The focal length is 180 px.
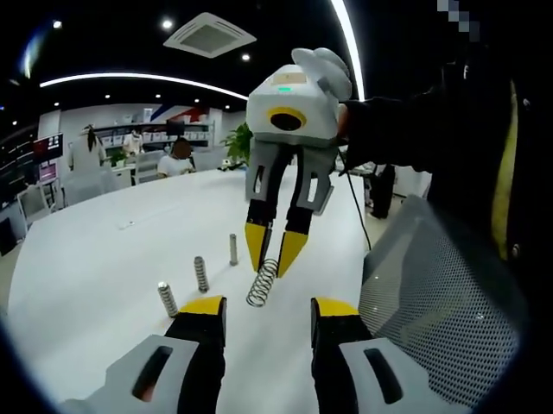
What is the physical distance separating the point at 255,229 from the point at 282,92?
0.12 m

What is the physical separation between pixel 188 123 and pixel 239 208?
6.14m

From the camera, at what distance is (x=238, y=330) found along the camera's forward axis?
18.6cm

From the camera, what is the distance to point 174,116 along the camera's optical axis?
4794 millimetres

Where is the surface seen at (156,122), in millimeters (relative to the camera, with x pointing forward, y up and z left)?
(4186, 2757, 3508)

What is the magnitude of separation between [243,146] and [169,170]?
56.45 inches

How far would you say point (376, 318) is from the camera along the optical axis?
0.19 m

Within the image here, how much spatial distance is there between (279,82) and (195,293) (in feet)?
0.90

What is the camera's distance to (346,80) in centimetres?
10.2

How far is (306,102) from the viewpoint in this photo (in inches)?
4.03

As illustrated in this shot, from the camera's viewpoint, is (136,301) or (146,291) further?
(146,291)

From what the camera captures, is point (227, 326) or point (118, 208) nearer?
point (227, 326)

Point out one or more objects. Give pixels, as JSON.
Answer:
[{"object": "mesh chair", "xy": [432, 285]}]

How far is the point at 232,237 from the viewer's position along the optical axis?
29.5cm

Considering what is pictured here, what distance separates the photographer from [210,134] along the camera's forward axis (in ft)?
19.30

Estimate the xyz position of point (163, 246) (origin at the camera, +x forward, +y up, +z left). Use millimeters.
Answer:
(344, -70, 239)

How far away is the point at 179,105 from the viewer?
4779 mm

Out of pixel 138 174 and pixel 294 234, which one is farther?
pixel 138 174
